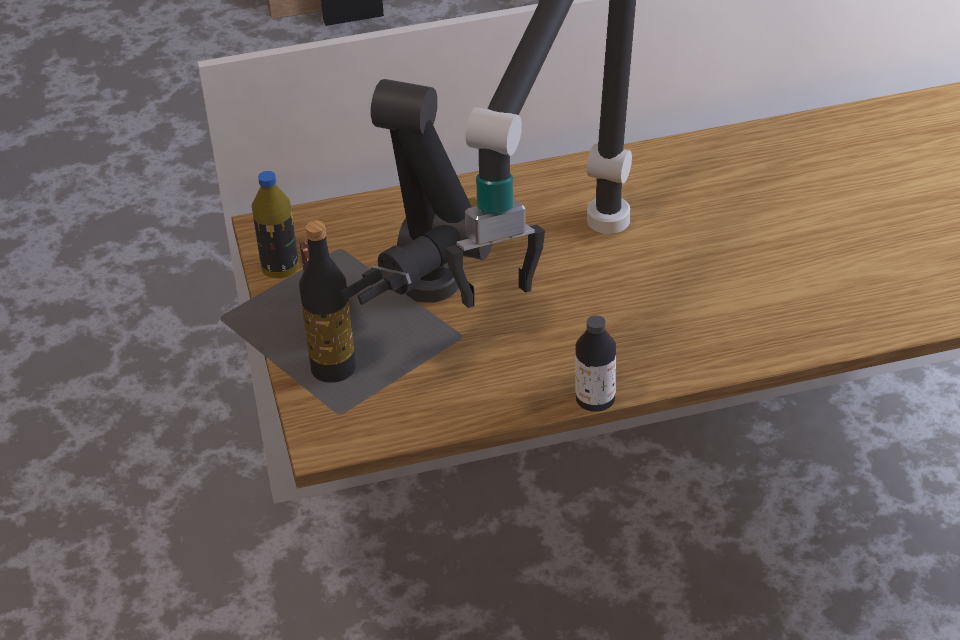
What is the distance between the bottle @ x=326, y=311 and the point at x=553, y=18, measured point to point? Tell me briefly.
roughly 0.59 m
does the camera sit more than 1 m from the bottle @ x=326, y=311
(yes/no)
Yes
In this picture, how far from the camera is the point at x=773, y=566? Tell me briefly.
Roughly 3.63 m.
What depth would a depth sensor at the camera report for the point at x=117, y=487? Tell me briefly.
About 3.87 m from the camera.
What's the distance to the point at x=598, y=427 from the camera position? Tell me briefly.
The depth is 3.92 m.
What's the camera depth reading for the point at x=553, y=18? Tell me briefly.
Roughly 2.59 m.
Measure the point at x=773, y=566 to the point at x=598, y=427, straight line. Tell me briefly.
approx 0.53 m
Checking: how far is the point at x=581, y=389 from my camera right now? Tell me briefly.
2.79 m, roughly.
